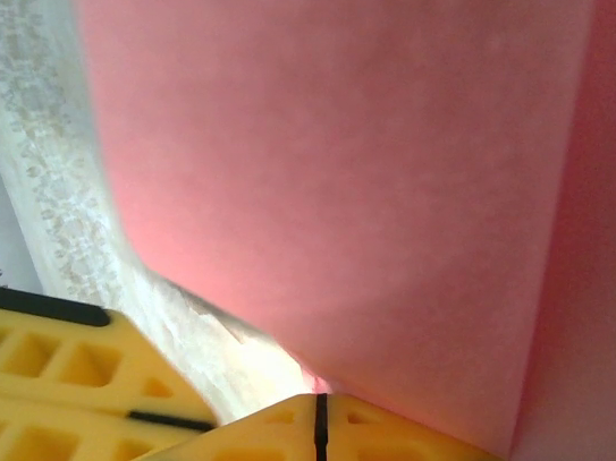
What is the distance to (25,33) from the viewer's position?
214 millimetres

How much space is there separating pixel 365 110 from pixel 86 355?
7.6cm

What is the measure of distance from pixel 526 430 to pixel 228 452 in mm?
44

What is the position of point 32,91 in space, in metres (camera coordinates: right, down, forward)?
(-0.148, -0.075, 0.244)

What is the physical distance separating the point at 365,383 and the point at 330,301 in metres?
0.017

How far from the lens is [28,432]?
0.249 ft

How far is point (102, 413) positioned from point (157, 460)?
22 mm

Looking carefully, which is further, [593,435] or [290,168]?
[290,168]

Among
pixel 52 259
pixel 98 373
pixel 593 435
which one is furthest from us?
pixel 52 259

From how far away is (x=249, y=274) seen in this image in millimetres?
108

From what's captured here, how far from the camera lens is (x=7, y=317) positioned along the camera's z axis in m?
0.097

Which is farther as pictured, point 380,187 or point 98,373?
point 98,373

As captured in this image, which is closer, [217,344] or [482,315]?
[482,315]

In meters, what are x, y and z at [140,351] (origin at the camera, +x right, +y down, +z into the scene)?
(-0.036, 0.026, 0.095)

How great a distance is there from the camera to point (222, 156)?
0.325ft

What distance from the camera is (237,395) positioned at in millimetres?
142

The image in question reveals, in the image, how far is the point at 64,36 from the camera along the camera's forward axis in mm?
166

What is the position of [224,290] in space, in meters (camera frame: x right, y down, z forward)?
(-0.023, 0.017, 0.123)

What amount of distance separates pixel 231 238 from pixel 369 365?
47 millimetres

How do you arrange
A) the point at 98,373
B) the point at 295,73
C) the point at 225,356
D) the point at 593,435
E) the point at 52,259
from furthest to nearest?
the point at 52,259 → the point at 225,356 → the point at 98,373 → the point at 295,73 → the point at 593,435

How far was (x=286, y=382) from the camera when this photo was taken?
0.365 feet

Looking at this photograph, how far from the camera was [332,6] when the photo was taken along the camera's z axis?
0.062m
